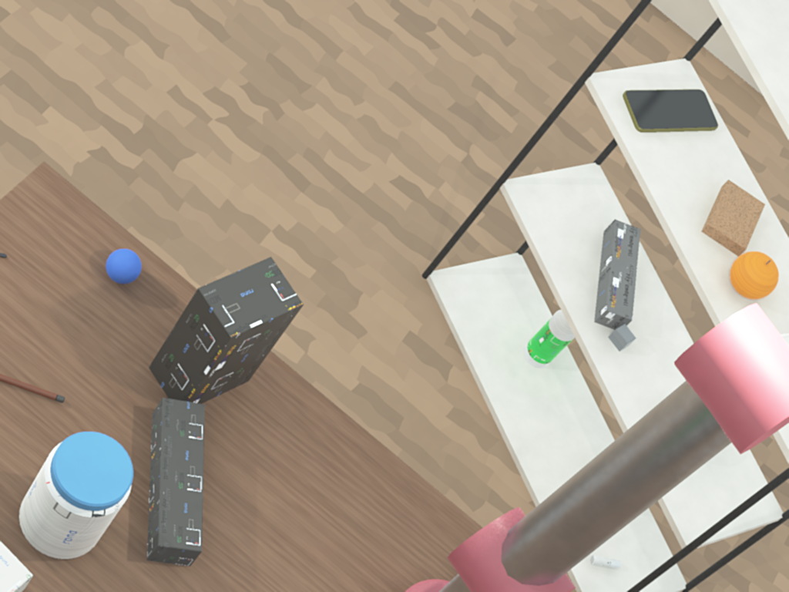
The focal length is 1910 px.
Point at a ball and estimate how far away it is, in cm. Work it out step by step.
Pixel: (123, 266)
Edges: (106, 266), (141, 266)
Apparent span = 141 - 106 = 35 px
Physical span ≈ 3.9 cm
Depth = focal length × physical span / apparent span = 1910 × 3.9 / 35 = 212.8 cm
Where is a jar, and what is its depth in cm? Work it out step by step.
Pixel: (76, 495)
Edges: (40, 470), (112, 519)
Apparent span = √((112 - 40)² + (519 - 470)²) = 87 px
Physical span ≈ 8.7 cm
Depth = focal length × physical span / apparent span = 1910 × 8.7 / 87 = 191.0 cm
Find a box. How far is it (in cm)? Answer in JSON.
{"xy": [226, 333], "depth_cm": 198.5}
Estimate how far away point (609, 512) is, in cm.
180.0
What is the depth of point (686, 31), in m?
3.866
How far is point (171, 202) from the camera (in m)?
3.159
